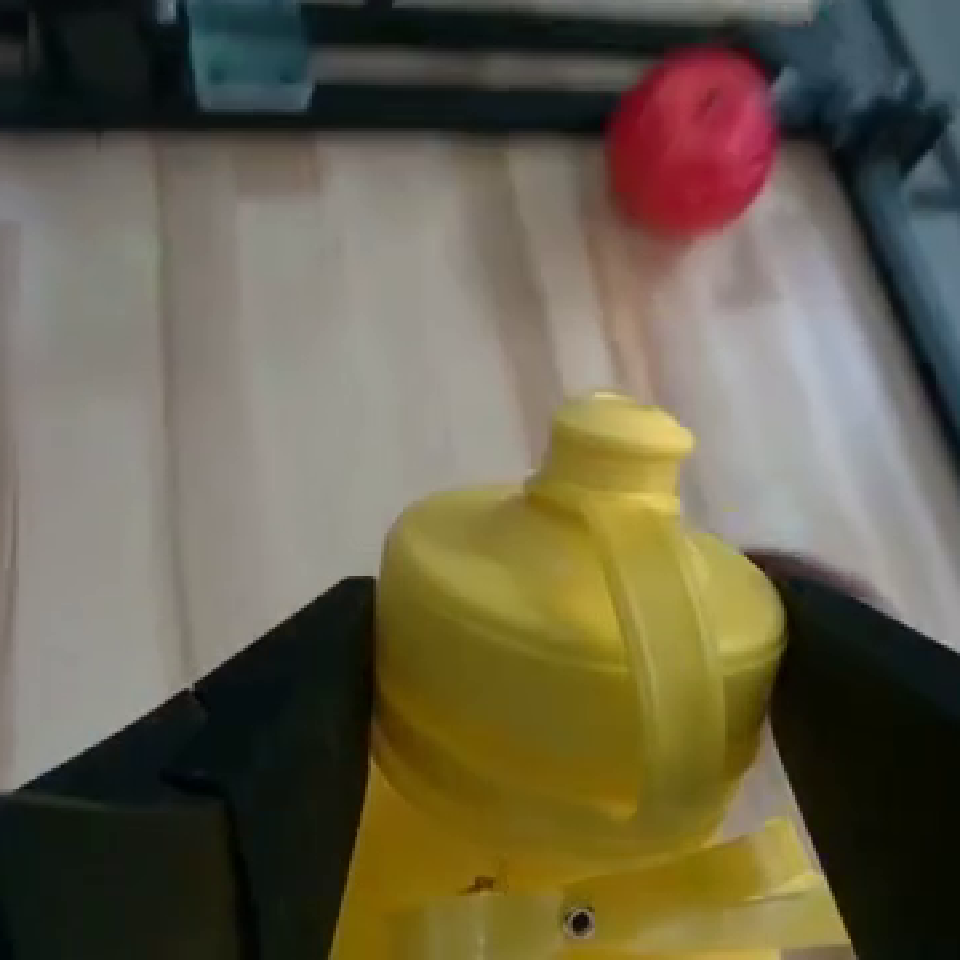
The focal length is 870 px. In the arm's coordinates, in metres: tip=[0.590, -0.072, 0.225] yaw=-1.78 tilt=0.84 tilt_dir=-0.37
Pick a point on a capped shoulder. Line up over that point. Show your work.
Capped shoulder: pixel (612, 457)
Going straight down, the gripper lands at: (590, 624)
Error right in the image ~ -0.002 m
Error up in the image ~ 0.012 m
Image right, in the arm's axes = (cos(yaw), sin(yaw)) = (cos(-1.78), sin(-1.78)) = (-0.208, -0.978)
Image up, in the arm's axes = (-sin(yaw), cos(yaw)) = (0.978, -0.208)
Move = error right * image right + error up * image up = -0.002 * (-0.208, -0.978) + 0.012 * (0.978, -0.208) = (0.012, -0.001) m
Goal = tip + move = (0.590, -0.072) + (0.012, -0.001) = (0.602, -0.073) m
Length of the move = sqrt(0.012**2 + (-0.001)**2) = 0.012 m
Lined up to begin with (within 0.02 m)? 0.012 < 0.02, so yes
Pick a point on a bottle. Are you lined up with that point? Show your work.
Bottle: pixel (577, 644)
Going straight down, the gripper lands at: (590, 624)
Error right in the image ~ -0.007 m
Error up in the image ~ -0.009 m
Image right, in the arm's axes = (cos(yaw), sin(yaw)) = (cos(-1.78), sin(-1.78)) = (-0.208, -0.978)
Image up, in the arm's axes = (-sin(yaw), cos(yaw)) = (0.978, -0.208)
Move = error right * image right + error up * image up = -0.007 * (-0.208, -0.978) + (-0.009) * (0.978, -0.208) = (-0.007, 0.009) m
Goal = tip + move = (0.590, -0.072) + (-0.007, 0.009) = (0.583, -0.063) m
Length of the move = sqrt((-0.007)**2 + 0.009**2) = 0.011 m
Lined up (within 0.02 m)? 0.011 < 0.02, so yes
